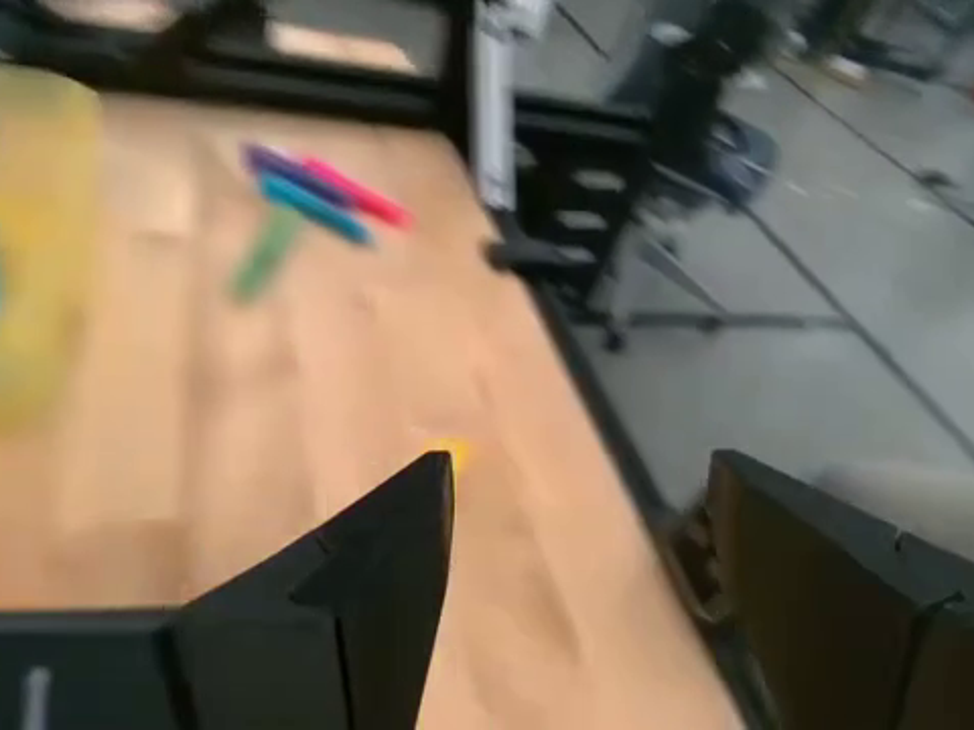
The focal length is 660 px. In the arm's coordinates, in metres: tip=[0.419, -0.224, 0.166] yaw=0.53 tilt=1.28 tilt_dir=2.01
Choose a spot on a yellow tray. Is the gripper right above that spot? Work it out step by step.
Yellow tray: at (23, 224)
Going straight down, the gripper lands: below the picture
Offset right in the picture ≈ -0.243 m
Offset up in the picture ≈ 0.241 m
Picture right, in the arm's axes = (cos(yaw), sin(yaw)) = (cos(0.53), sin(0.53)) = (0.863, 0.506)
Picture up, in the arm's axes = (-sin(yaw), cos(yaw)) = (-0.506, 0.863)
Move = offset right × picture right + offset up × picture up = -0.243 × (0.863, 0.506) + 0.241 × (-0.506, 0.863) = (-0.332, 0.085) m
Goal = tip + move = (0.419, -0.224) + (-0.332, 0.085) = (0.087, -0.139) m
Distance to move = √((-0.332)² + 0.085²) = 0.343 m
Lined up (within 0.02 m)? 0.343 ≥ 0.02, so no
